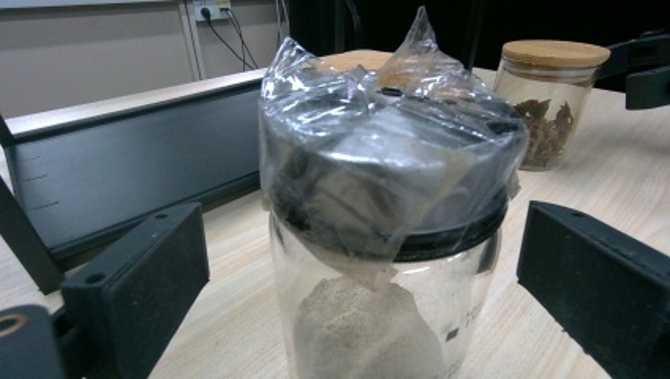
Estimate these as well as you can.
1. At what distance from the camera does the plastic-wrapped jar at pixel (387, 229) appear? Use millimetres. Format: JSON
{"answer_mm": 57}
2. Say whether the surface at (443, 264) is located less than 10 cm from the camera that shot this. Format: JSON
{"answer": true}
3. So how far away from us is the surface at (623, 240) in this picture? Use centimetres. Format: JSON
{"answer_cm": 7.0}
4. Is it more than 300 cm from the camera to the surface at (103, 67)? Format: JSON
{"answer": false}
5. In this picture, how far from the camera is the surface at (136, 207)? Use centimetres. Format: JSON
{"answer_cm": 21.0}
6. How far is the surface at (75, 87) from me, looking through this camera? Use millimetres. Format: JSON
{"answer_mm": 1334}
